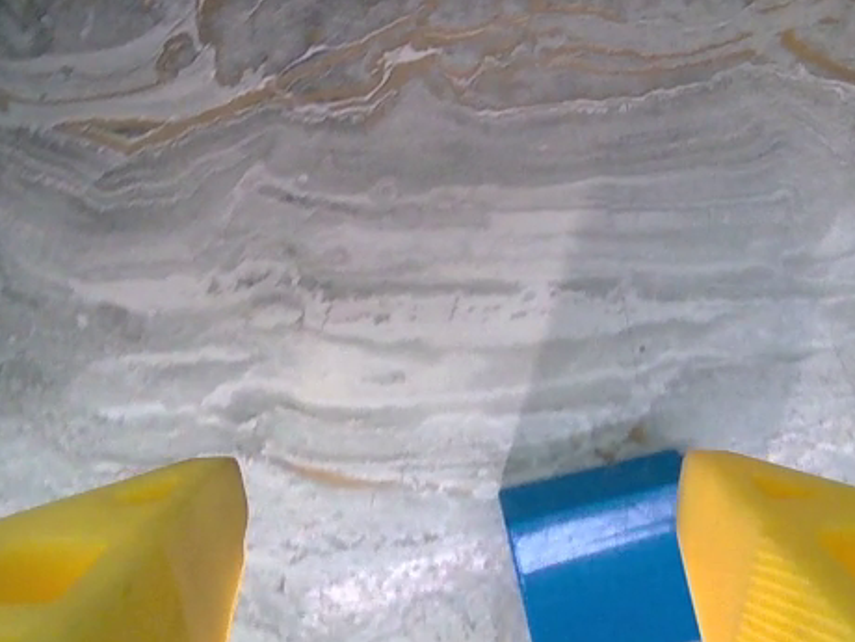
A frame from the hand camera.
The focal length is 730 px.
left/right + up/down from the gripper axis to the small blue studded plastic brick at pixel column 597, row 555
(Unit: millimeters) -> Right 26 millimeters, down 43 millimeters
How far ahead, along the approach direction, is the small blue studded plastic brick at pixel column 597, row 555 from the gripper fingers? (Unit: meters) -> 0.027 meters
